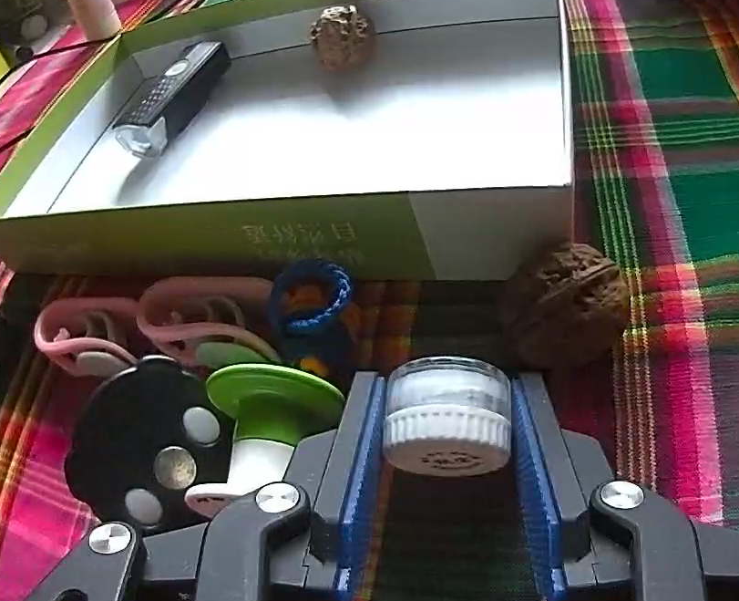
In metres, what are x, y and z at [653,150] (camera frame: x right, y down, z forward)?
(0.091, -0.047, 0.159)

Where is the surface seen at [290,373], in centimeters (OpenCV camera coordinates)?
(-1.7, 1.6, 11.9)

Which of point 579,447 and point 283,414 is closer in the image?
point 579,447

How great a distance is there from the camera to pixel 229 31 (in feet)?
0.851

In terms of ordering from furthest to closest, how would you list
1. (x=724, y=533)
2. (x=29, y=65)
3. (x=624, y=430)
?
(x=29, y=65)
(x=624, y=430)
(x=724, y=533)

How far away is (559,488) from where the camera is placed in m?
0.080

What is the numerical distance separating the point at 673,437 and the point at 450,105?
0.142m

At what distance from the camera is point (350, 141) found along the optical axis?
0.664 feet

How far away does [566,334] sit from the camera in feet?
0.384

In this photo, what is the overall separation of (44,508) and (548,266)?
16.7 centimetres

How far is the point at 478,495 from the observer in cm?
11.9

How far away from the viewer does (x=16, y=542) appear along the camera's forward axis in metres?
0.146

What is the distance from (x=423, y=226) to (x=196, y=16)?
0.205m

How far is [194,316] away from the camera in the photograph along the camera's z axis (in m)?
0.156

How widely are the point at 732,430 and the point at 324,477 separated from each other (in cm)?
9.1

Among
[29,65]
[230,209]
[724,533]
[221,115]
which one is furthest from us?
[29,65]

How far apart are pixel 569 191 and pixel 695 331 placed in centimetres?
5.0

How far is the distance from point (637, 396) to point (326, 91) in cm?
17.5

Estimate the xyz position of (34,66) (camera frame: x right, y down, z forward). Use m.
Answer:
(-0.327, -0.209, 0.430)

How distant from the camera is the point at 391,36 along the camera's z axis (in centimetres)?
23.9

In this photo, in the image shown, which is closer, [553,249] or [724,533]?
[724,533]

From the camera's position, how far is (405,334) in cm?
14.9

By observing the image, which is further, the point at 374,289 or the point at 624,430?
the point at 374,289
